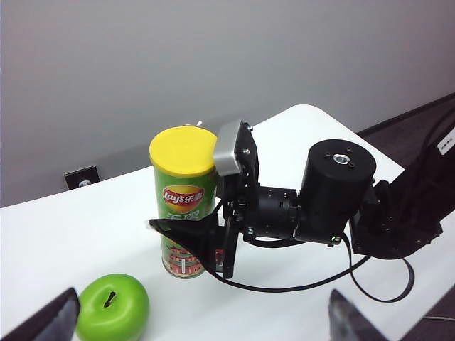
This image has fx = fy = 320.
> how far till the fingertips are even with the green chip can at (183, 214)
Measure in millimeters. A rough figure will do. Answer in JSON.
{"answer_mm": 201}
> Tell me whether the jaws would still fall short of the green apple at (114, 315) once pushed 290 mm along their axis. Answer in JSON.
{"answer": false}
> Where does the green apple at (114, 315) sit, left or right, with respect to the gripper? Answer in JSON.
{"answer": "left"}
